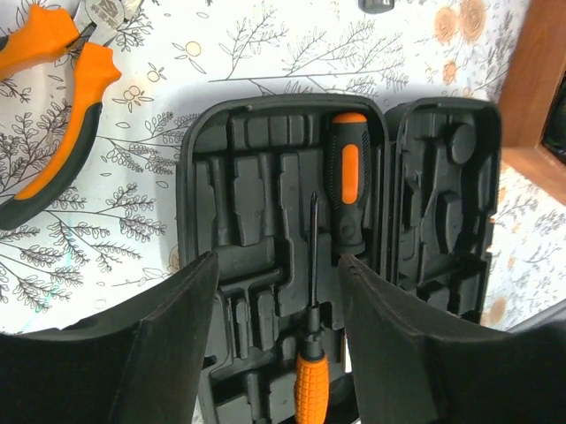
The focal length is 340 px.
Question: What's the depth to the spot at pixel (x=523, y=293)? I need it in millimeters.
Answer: 488

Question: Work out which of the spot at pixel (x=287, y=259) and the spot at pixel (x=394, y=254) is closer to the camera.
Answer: spot at pixel (x=287, y=259)

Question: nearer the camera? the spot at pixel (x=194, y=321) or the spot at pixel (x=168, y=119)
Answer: spot at pixel (x=194, y=321)

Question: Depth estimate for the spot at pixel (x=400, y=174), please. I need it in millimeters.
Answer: 248

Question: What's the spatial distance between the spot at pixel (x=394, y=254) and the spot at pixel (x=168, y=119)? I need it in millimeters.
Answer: 187

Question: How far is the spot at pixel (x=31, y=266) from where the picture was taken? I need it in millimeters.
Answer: 168

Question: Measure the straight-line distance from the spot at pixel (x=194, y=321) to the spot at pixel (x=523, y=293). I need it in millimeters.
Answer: 537

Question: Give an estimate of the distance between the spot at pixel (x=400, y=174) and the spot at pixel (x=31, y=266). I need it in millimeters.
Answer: 231

